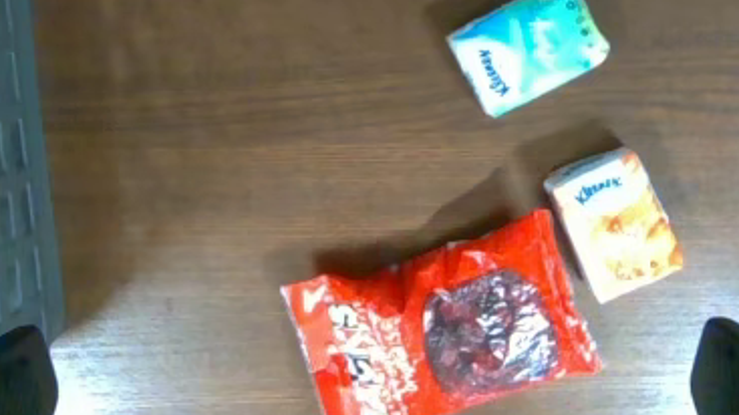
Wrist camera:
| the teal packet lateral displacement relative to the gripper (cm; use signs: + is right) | +8.1 |
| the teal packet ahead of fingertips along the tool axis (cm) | 27.0 |
